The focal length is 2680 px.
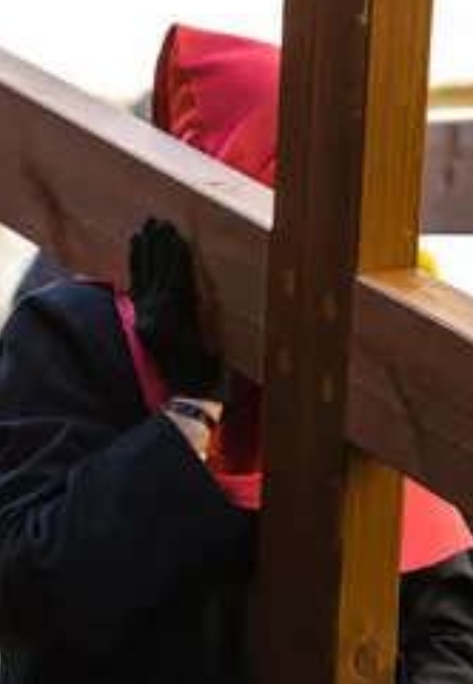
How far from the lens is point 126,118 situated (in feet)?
8.14

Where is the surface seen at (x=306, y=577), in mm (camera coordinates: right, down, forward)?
(59, 199, 2276)

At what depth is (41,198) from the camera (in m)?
2.49

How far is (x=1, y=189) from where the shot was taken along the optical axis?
8.26ft

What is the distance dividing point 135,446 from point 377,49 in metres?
0.47

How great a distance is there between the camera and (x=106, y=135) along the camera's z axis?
2417 mm

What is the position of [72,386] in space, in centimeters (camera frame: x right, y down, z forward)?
(-16, 4, 253)

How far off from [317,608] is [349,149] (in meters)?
0.39

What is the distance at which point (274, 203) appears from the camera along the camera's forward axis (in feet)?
7.44

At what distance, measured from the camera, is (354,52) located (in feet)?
7.06

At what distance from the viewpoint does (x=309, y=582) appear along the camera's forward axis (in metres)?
2.27

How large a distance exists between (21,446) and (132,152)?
1.03ft

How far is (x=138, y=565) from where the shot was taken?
7.81 feet

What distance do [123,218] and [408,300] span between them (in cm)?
37

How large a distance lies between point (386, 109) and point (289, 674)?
0.51m

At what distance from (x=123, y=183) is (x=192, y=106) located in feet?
0.69

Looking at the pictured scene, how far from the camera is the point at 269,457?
231cm

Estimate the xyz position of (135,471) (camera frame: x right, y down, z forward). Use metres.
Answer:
(-0.09, 0.12, 2.39)
